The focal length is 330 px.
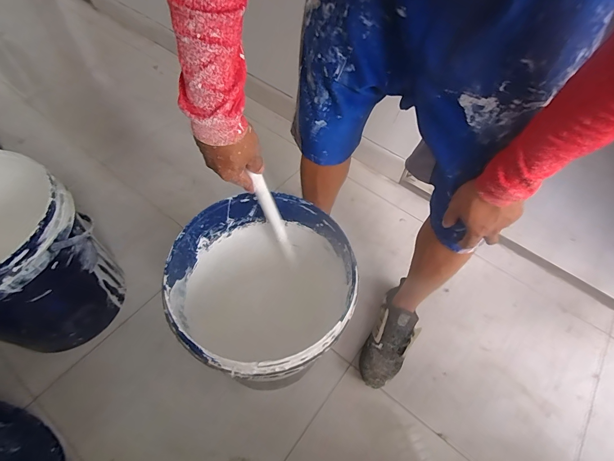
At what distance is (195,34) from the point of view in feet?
1.006

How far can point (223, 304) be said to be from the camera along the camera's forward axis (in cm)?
83.9

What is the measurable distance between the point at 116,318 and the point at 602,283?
1.321 metres

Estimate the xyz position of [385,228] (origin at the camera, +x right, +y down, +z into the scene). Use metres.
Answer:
(0.248, -0.006, 1.041)

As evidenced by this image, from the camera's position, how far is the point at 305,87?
0.578 m

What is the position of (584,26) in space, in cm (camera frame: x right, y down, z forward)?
(30.0, -22.0, 35.5)

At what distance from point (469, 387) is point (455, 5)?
0.799 meters

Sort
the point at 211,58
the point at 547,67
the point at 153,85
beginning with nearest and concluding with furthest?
the point at 211,58, the point at 547,67, the point at 153,85

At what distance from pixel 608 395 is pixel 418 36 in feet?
3.167

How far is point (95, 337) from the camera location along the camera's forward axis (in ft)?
2.611

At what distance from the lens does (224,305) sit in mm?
840

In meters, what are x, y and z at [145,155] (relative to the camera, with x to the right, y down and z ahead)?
(-0.561, -0.258, 1.137)

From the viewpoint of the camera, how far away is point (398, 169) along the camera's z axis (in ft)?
3.701

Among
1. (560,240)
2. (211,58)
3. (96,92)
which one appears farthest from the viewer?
(96,92)

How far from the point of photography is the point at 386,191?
1.118m

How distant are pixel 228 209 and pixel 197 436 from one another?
0.502 m

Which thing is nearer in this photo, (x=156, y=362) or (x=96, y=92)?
(x=156, y=362)

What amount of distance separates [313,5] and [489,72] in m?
0.269

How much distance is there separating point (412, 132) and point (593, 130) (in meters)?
0.785

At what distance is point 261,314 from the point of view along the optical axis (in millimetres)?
869

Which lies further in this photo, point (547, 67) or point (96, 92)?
point (96, 92)

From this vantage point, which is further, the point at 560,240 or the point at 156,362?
the point at 560,240

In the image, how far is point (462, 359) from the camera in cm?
82.6
